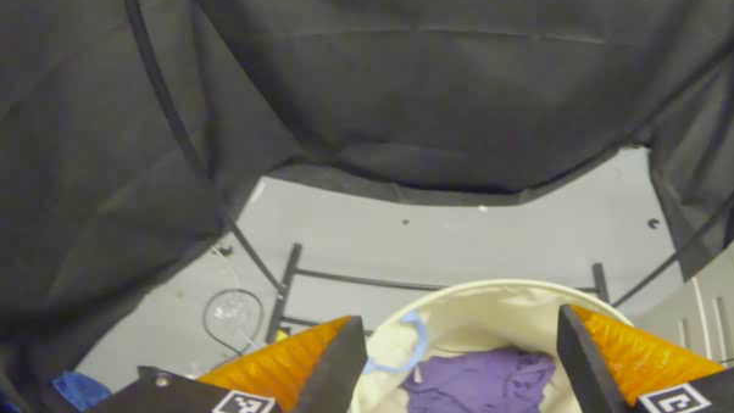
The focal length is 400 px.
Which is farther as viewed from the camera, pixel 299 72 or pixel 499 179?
pixel 499 179

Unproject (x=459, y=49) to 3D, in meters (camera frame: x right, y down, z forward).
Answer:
(0.227, -0.451, 0.890)

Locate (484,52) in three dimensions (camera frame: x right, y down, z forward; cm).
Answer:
(29.5, -44.3, 88.7)

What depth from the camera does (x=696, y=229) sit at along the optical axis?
2.929 ft

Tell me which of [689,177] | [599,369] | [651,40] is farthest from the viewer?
[689,177]

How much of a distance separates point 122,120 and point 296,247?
665 millimetres

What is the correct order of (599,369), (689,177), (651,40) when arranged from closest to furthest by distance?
(599,369) < (651,40) < (689,177)

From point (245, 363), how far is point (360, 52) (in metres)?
0.98

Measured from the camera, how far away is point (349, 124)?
1180 millimetres

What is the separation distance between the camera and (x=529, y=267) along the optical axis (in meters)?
1.04

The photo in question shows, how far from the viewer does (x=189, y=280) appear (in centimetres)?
121.9

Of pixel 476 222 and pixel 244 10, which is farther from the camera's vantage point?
pixel 476 222

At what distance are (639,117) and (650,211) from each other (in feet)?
1.23

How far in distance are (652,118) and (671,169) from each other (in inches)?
9.41

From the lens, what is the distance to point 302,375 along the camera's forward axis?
11.3 cm

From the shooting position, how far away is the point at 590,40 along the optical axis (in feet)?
2.62

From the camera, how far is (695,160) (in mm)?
949

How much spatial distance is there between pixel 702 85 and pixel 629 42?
0.37 meters

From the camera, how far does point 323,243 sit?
3.999 feet

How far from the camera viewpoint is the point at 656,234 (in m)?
1.01

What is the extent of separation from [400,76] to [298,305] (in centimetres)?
79.5

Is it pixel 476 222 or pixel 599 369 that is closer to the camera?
pixel 599 369

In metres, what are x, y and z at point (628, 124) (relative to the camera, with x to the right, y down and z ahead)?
(0.832, -0.266, 1.014)
